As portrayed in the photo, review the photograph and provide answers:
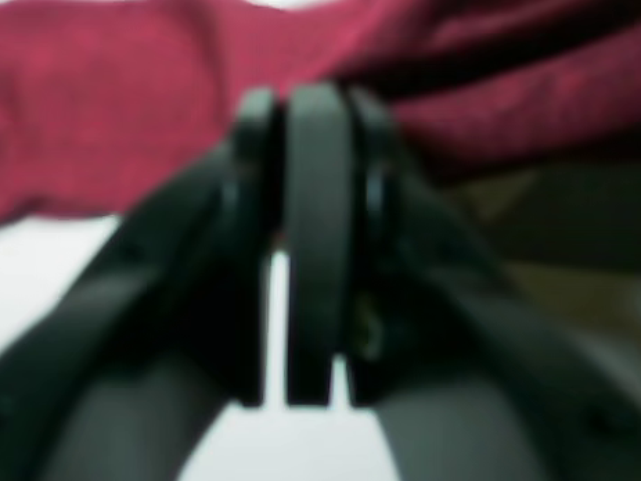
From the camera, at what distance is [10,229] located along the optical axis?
252 millimetres

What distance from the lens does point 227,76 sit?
0.211 m

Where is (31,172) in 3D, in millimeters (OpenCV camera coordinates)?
(-93, -22, 237)

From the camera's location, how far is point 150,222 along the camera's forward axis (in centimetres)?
9.2

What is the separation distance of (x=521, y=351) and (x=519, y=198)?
11.2cm

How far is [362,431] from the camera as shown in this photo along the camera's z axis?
201mm

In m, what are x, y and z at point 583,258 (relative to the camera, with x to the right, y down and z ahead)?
(0.061, 0.004, 0.179)

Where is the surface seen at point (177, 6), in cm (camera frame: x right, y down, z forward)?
(-4.4, -7.2, 22.6)

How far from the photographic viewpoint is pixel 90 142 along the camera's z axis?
22.8 centimetres

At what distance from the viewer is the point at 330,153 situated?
10.1cm

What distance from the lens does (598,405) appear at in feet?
0.222

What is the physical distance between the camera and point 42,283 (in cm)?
24.3

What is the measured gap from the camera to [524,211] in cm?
18.0
